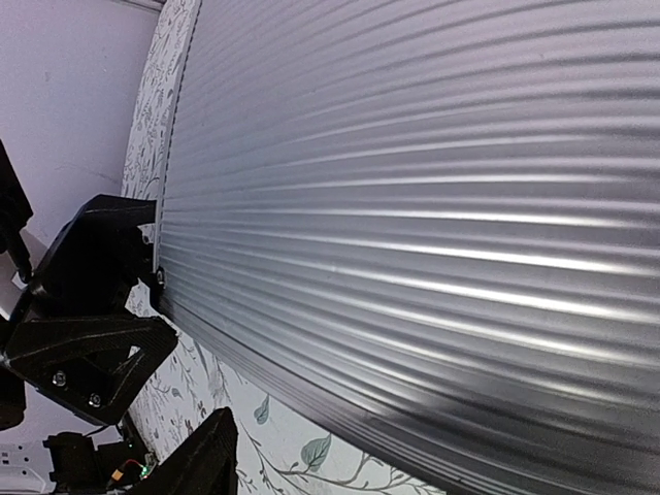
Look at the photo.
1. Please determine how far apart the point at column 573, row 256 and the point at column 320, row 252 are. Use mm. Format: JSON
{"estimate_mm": 41}
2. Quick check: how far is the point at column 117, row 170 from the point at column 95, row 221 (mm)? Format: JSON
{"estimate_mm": 474}
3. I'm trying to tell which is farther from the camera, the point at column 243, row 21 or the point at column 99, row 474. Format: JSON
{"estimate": "point at column 99, row 474"}
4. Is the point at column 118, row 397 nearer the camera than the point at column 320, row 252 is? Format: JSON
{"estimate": false}
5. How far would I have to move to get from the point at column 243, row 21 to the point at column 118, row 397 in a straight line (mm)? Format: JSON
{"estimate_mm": 160}
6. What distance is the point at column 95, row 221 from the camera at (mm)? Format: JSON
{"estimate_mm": 167}
